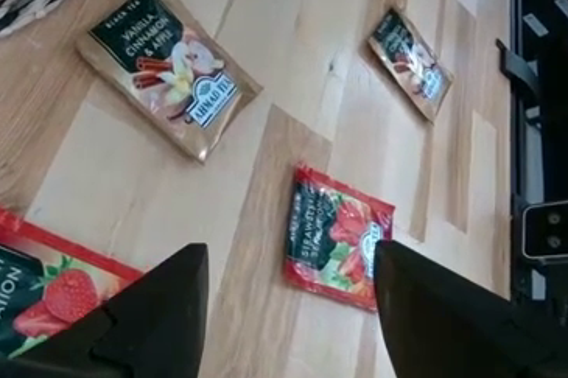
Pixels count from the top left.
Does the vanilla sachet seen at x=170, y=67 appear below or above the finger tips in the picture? Above
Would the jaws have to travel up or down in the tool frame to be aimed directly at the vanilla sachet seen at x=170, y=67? Up
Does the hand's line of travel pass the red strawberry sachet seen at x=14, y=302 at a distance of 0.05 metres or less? Nope
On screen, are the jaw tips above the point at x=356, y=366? Yep
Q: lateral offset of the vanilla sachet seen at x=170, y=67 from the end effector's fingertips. Left: 0.047 metres
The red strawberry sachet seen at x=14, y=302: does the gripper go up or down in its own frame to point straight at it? Down
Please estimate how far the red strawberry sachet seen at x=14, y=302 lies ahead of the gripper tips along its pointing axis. 0.052 metres
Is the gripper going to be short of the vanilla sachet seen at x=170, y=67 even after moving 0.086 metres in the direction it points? Yep
